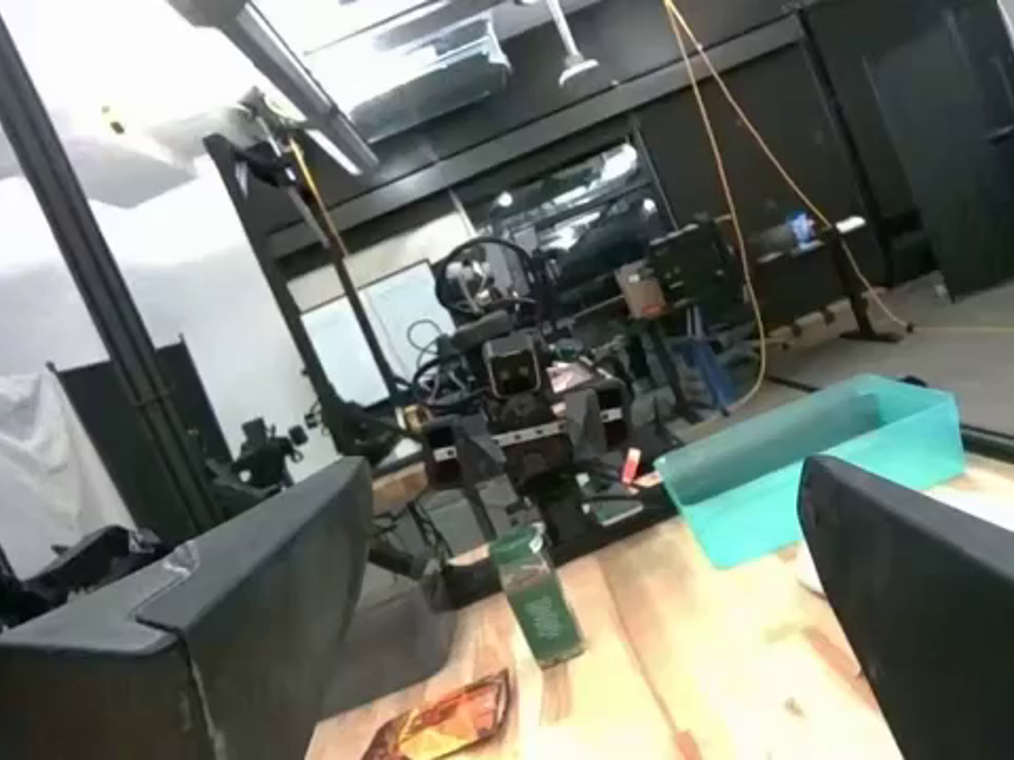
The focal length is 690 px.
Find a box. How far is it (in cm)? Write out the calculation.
Position in the image: (900, 442)
Endpoints: (684, 517), (955, 405)
Size in pixels = sqrt((955 - 684)**2 + (517 - 405)**2) = 293 px
True size ~ 25.0 cm
Distance = focal length * true size / size in pixels = 690 * 25.0 / 293 = 58.9 cm
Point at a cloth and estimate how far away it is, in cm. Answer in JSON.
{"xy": [3, 419], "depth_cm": 257.2}
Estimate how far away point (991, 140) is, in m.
4.148
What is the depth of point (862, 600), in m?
0.090
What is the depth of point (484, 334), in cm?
65.6
